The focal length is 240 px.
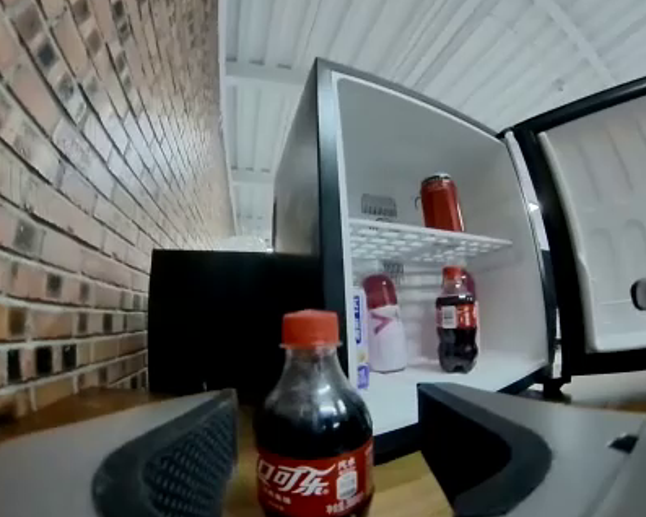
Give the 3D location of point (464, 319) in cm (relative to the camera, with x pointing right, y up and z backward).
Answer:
(20.4, -8.6, -31.9)

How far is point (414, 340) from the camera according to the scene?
46.2 cm

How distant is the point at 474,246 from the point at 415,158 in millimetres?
203

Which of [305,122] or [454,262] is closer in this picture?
[305,122]

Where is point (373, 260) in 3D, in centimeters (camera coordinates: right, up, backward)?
(9.0, -0.4, -43.4)

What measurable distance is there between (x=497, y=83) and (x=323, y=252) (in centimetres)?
273.9

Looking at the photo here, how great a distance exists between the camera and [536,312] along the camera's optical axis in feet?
1.114

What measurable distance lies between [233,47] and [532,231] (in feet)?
7.098

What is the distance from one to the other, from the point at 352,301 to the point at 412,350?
1.043 feet

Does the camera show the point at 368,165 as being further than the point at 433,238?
Yes

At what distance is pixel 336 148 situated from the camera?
0.249 metres

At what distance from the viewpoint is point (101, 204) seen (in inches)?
16.61

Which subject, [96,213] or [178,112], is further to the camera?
[178,112]

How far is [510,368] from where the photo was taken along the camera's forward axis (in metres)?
0.309

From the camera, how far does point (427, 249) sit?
1.322ft

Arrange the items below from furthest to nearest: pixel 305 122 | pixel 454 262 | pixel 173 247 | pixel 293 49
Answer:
pixel 293 49
pixel 173 247
pixel 454 262
pixel 305 122

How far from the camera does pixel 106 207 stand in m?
0.445

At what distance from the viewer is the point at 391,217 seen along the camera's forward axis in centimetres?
51.8

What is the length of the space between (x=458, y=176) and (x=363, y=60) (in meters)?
1.821

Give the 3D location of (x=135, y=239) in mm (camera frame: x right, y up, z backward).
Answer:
(-547, 60, -617)

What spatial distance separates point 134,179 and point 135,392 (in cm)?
54.5

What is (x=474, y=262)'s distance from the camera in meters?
0.469

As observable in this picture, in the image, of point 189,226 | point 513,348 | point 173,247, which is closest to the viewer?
point 513,348
